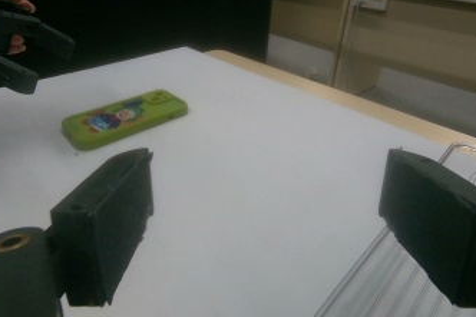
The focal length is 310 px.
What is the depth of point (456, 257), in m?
0.07
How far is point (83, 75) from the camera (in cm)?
54.4
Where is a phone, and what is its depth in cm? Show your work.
Position in the image: (103, 125)
Endpoints: (66, 137), (184, 100)
Apparent size = √((184 - 66)² + (137 - 100)²) = 124 px
Actual size ≈ 15.6 cm
Distance from the camera = focal length × actual size / apparent size = 310 × 15.6 / 124 = 39.0 cm
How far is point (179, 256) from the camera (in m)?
0.24
